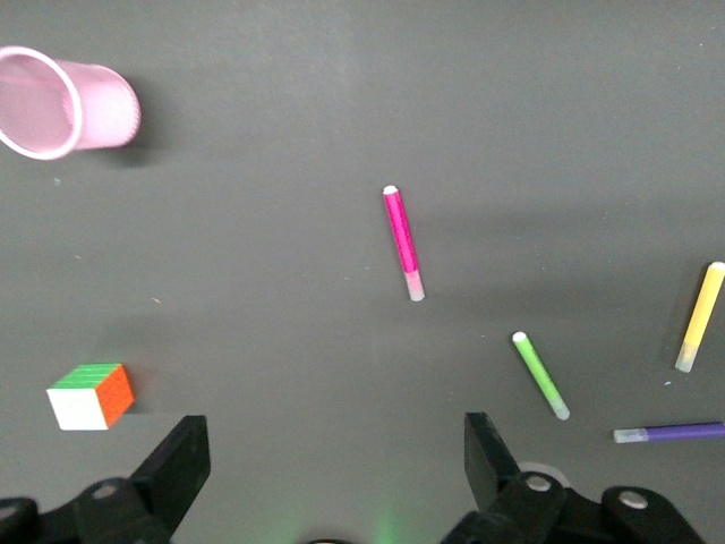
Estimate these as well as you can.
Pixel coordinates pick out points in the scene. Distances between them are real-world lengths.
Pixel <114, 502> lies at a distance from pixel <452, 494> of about 59.5 centimetres.
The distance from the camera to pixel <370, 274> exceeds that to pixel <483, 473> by 38.0 centimetres.
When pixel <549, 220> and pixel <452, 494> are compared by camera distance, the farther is pixel <452, 494>.
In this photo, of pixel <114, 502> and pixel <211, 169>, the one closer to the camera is pixel <114, 502>.
